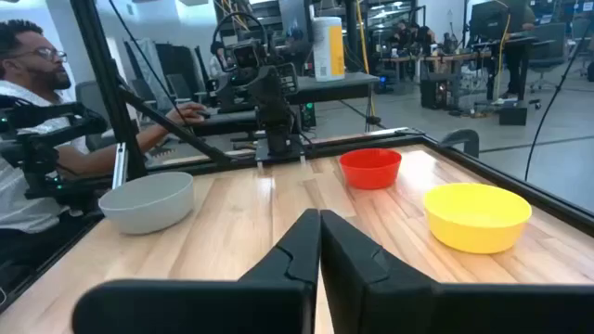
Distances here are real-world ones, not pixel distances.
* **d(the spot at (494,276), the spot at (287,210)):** 308 millimeters.
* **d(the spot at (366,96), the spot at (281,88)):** 693 millimeters.
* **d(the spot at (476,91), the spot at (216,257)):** 4549 millimeters.
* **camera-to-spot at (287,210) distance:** 525 millimeters.
